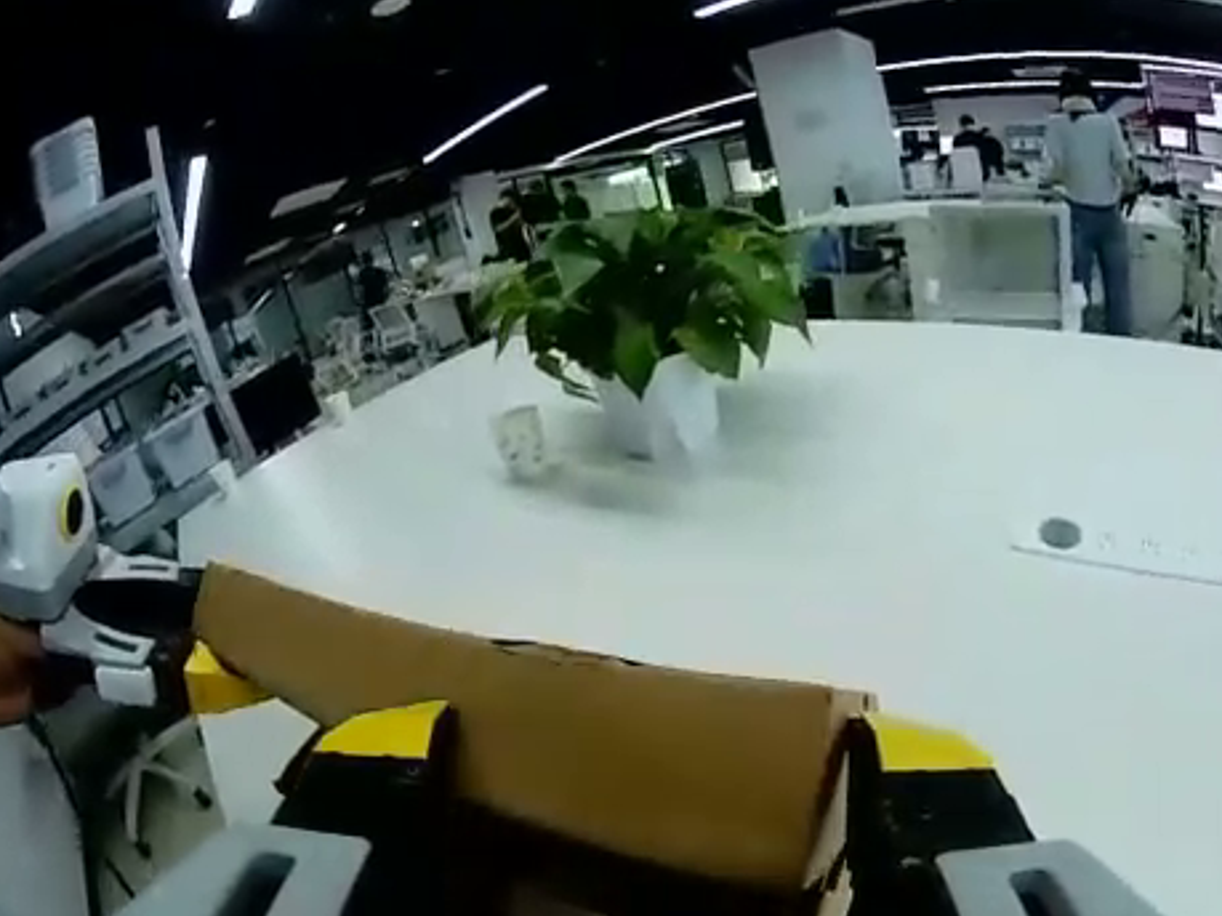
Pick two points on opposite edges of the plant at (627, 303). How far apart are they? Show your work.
True span ≈ 34.7 cm
Edges: (494, 329), (792, 272)
Span in pixels = √((792 - 494)² + (329 - 272)²) = 303 px
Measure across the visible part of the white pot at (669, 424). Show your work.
True span ≈ 13.8 cm
Edges: (604, 423), (713, 398)
Span in pixels = √((713 - 604)² + (423 - 398)²) = 112 px
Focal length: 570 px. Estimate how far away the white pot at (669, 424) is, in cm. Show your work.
Distance from the camera = focal length · true span / span in pixels = 570 · 13.8 / 112 = 70.2 cm
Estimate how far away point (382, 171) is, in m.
4.959
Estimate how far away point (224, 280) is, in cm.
481.3
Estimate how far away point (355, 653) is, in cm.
13.6
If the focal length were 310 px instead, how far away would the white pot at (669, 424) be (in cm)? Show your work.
Distance from the camera = focal length · true span / span in pixels = 310 · 13.8 / 112 = 38.2 cm
